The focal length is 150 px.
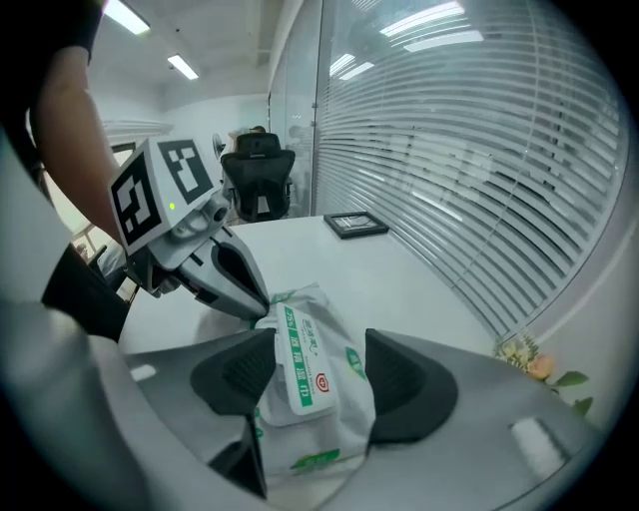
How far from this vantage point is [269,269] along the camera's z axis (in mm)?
270

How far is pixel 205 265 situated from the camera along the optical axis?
0.394 feet

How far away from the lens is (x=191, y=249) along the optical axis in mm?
111

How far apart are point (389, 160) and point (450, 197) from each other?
213 millimetres

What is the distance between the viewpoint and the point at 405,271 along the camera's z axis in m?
0.295

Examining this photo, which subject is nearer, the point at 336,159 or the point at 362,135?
the point at 362,135

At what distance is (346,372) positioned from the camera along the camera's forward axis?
0.124 metres

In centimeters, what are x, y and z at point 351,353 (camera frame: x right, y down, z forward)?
(3.4, 10.4, 14.1)

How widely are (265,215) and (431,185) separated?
1340 millimetres

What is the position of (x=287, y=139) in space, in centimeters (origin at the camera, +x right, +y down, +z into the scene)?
(-38.8, -137.2, 151.4)

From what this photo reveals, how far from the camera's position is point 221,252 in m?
0.156

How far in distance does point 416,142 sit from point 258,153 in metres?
1.007

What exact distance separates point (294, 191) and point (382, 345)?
5.586ft

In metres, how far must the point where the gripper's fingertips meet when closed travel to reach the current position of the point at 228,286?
0.089

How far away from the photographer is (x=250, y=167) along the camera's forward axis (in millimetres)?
981

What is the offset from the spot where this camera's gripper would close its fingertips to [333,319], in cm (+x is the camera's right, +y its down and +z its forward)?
(2.3, 2.0, 5.6)

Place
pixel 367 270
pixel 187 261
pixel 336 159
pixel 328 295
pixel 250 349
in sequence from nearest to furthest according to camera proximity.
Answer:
pixel 250 349 < pixel 187 261 < pixel 328 295 < pixel 367 270 < pixel 336 159

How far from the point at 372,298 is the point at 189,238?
0.254 metres

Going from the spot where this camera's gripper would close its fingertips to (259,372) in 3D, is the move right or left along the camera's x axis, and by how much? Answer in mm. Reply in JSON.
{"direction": "left", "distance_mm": 29}

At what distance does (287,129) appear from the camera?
143.6 centimetres

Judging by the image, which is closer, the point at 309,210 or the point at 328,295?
the point at 328,295

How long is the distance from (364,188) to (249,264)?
0.493 m

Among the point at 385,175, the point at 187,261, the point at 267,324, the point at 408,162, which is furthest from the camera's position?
the point at 385,175

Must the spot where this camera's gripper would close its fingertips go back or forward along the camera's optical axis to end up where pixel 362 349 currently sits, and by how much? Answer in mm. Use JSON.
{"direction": "forward", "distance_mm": 63}

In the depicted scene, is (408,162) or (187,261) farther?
(408,162)

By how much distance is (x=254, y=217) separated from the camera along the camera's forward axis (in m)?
1.304

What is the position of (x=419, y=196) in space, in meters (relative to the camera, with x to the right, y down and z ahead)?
(0.247, -0.146, 0.320)
